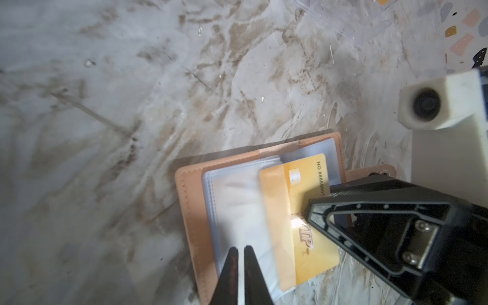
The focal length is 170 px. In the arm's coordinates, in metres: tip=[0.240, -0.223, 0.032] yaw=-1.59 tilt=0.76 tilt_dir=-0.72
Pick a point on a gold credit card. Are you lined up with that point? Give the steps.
Gold credit card: at (311, 253)
Going straight down, the gripper lands at: (230, 247)
Offset right in the picture ~ 0.063 m
Offset up in the picture ~ -0.013 m
Picture right, in the arm's axes = (cos(yaw), sin(yaw)) = (cos(-1.59), sin(-1.59)) = (-0.019, -1.000)
Picture up, in the arm's axes = (-sin(yaw), cos(yaw)) = (1.000, -0.019)
Move = offset right * picture right + offset up * picture up = 0.063 * (-0.019, -1.000) + (-0.013) * (1.000, -0.019) = (-0.014, -0.063) m
Target = tip + move = (0.240, -0.223) + (-0.014, -0.063) = (0.226, -0.286) m
Length of the move = sqrt((-0.014)**2 + (-0.063)**2) = 0.065 m
Lined up (within 0.02 m)? 0.065 >= 0.02, so no
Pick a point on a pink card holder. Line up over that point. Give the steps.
Pink card holder: at (192, 211)
Going straight down, the gripper lands at: (230, 247)
Offset right in the picture ~ -0.022 m
Offset up in the picture ~ 0.023 m
Picture right, in the arm's axes = (cos(yaw), sin(yaw)) = (cos(-1.59), sin(-1.59)) = (-0.019, -1.000)
Picture up, in the arm's axes = (-sin(yaw), cos(yaw)) = (1.000, -0.019)
Move = offset right * picture right + offset up * picture up = -0.022 * (-0.019, -1.000) + 0.023 * (1.000, -0.019) = (0.023, 0.022) m
Target = tip + move = (0.240, -0.223) + (0.023, 0.022) = (0.263, -0.201) m
Length of the move = sqrt(0.023**2 + 0.022**2) = 0.032 m
Lined up already (within 0.02 m)? 0.032 >= 0.02, so no
